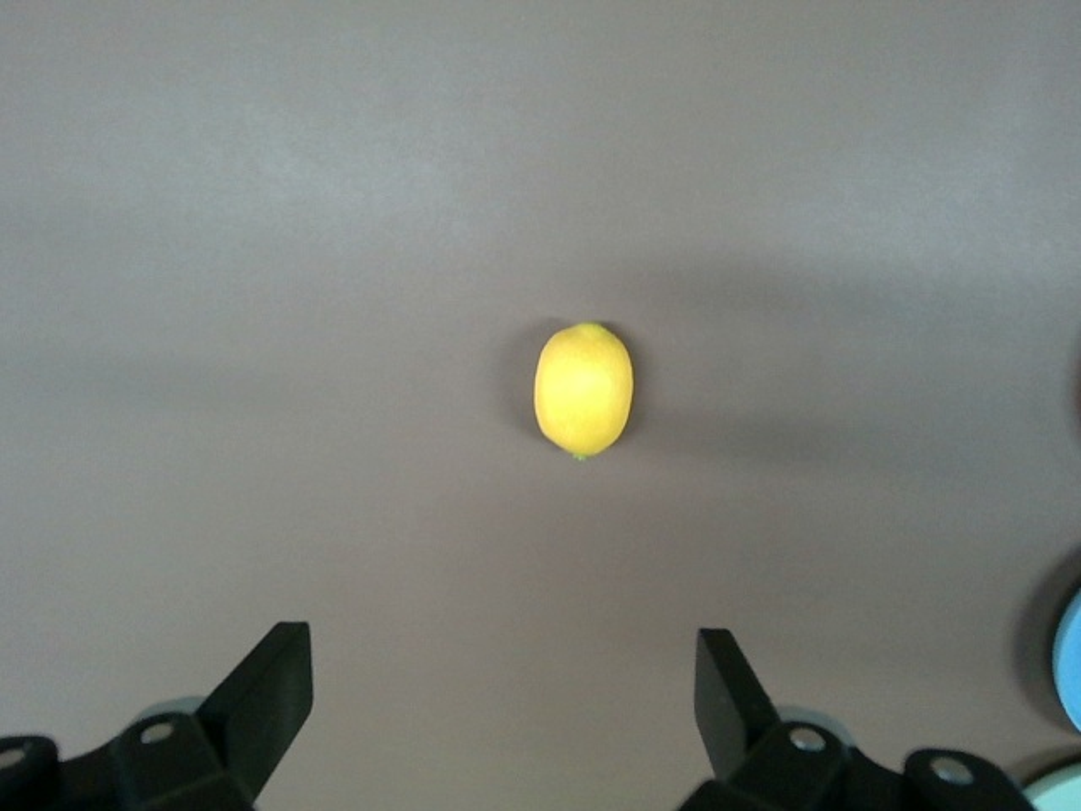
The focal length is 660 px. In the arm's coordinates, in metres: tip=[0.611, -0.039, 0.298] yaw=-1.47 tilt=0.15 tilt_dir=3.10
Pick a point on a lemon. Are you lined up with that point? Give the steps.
Lemon: at (583, 387)
Spot straight below the gripper: (537, 415)
Gap right in the image ~ 0.028 m
Gap up in the image ~ 0.019 m
Image right, in the arm's axes = (cos(yaw), sin(yaw)) = (cos(-1.47), sin(-1.47)) = (0.101, -0.995)
Image up, in the arm's axes = (-sin(yaw), cos(yaw)) = (0.995, 0.101)
Move = gap right * image right + gap up * image up = 0.028 * (0.101, -0.995) + 0.019 * (0.995, 0.101) = (0.022, -0.026) m
Goal = tip + move = (0.611, -0.039) + (0.022, -0.026) = (0.633, -0.065) m
Length of the move = sqrt(0.022**2 + (-0.026)**2) = 0.034 m
Lined up (within 0.02 m)? 0.034 >= 0.02, so no
